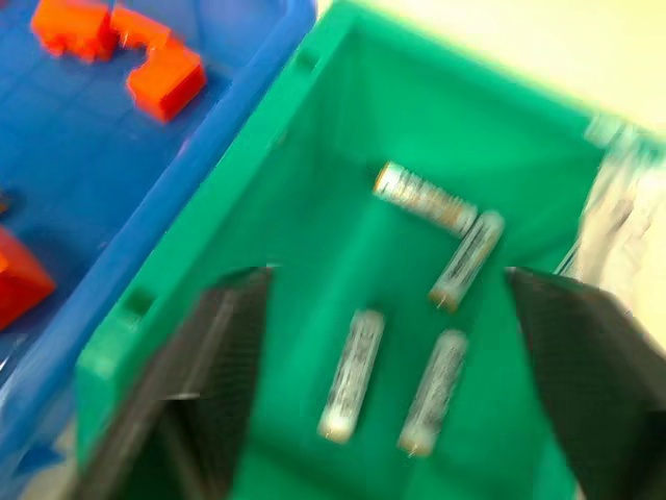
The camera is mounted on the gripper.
Input: Jaw opening for the battery @ 336,424, in inches? Just the number.
Output: 0.6
Input: Length of the battery @ 336,424 (longest side), in inches? Just the number.
Output: 2.5
